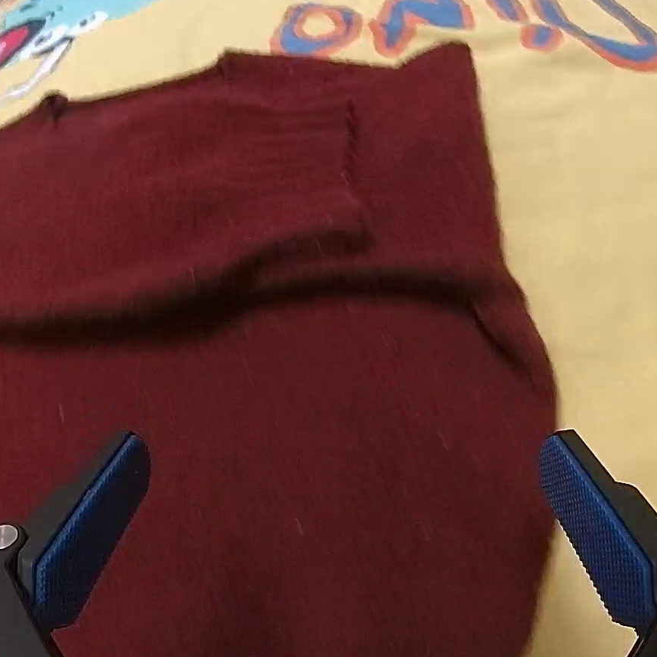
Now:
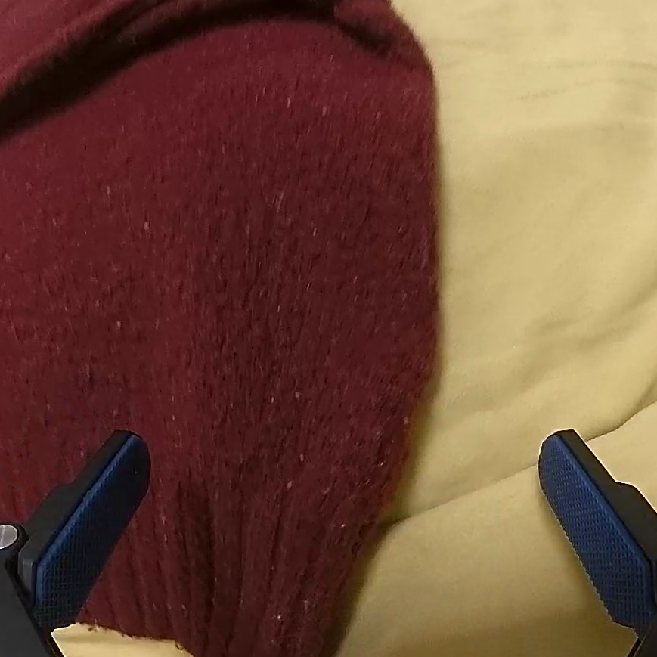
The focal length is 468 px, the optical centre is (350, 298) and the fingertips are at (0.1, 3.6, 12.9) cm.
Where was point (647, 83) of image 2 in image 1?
out of view
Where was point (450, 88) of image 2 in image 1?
[568, 415]
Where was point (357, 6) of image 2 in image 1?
[500, 311]
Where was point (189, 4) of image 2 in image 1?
[332, 271]
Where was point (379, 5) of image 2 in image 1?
[519, 313]
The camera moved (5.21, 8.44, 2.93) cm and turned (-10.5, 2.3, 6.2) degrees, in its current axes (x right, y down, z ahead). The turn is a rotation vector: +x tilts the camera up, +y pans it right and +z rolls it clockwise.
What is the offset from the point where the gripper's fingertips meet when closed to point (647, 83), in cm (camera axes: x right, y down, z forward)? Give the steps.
In image 1: out of view, so can't triangulate
Depth ≈ 14.9 cm
Right of the camera ≈ 12.2 cm
Down from the camera ≈ -8.8 cm
From the fingertips = (right, down, depth) - fingertips = (12.2, -8.8, 14.9) - (0.1, 3.6, 12.9) = (12.1, -12.4, 2.0) cm
Between the fingers? no
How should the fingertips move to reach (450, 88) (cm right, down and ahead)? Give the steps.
In image 1: (568, 415)
Lens distortion: too large to triangulate
Depth ≈ 15.9 cm
Right of the camera ≈ 3.7 cm
Down from the camera ≈ -7.8 cm
From the fingertips = (right, down, depth) - fingertips = (3.7, -7.8, 15.9) - (0.1, 3.6, 12.9) = (3.6, -11.4, 3.0) cm
Between the fingers? no
